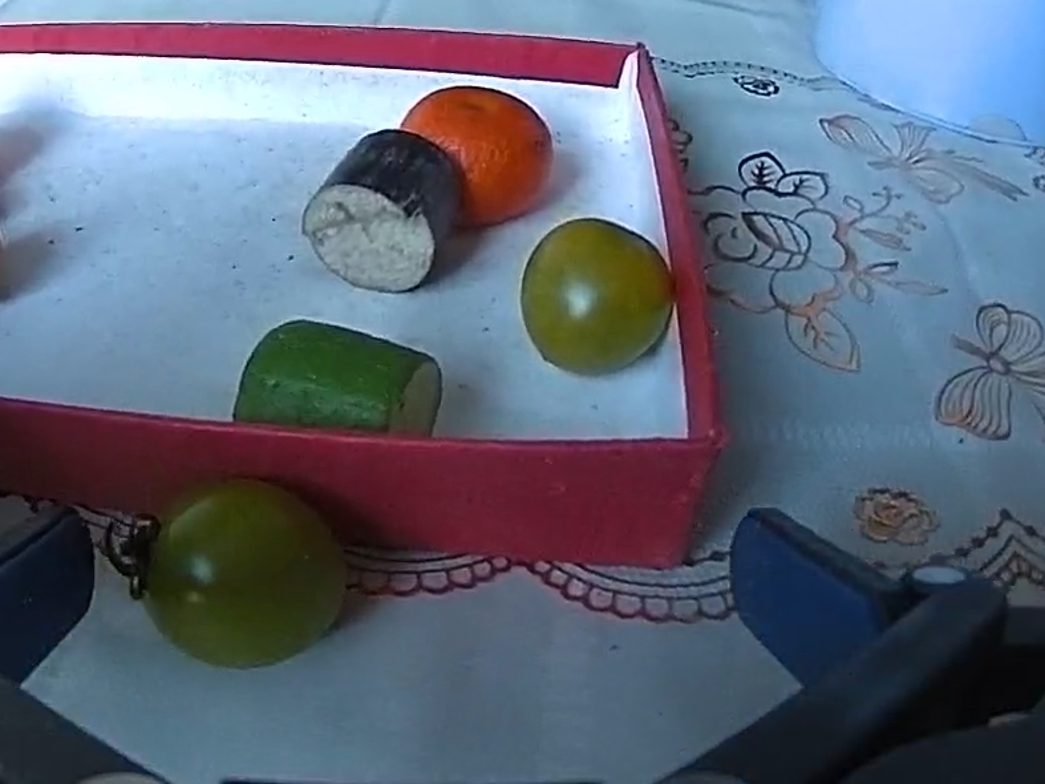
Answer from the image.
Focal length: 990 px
Suppose a robot must pull the green tomato located at (244, 574), not push it, so it ends up further off-centre in the image. Which side of the green tomato located at (244, 574) should the gripper hold, left or right?
Answer: left
Want the green tomato located at (244, 574) closer to the image centre? Push it from which side, left or right?
Answer: left
